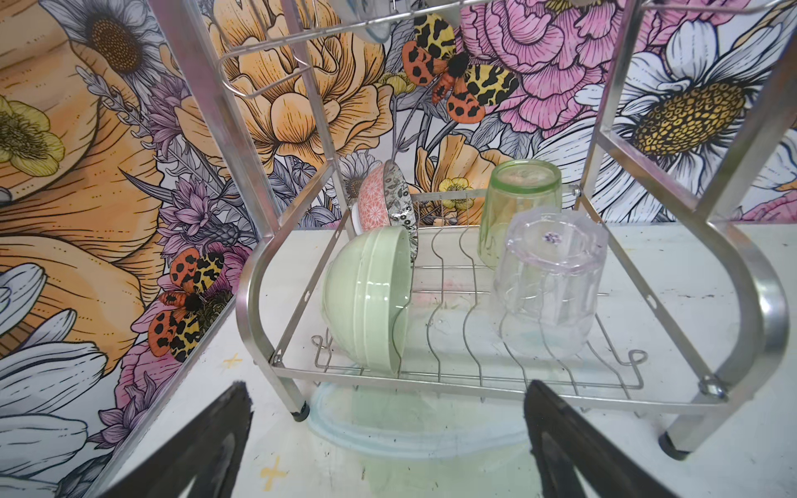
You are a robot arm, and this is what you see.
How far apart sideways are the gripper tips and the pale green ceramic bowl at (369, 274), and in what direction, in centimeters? 1.1 left
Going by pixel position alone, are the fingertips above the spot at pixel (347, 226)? no
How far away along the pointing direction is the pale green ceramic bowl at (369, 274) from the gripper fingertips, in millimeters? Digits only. 101
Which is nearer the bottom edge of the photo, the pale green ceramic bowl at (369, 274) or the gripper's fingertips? the gripper's fingertips
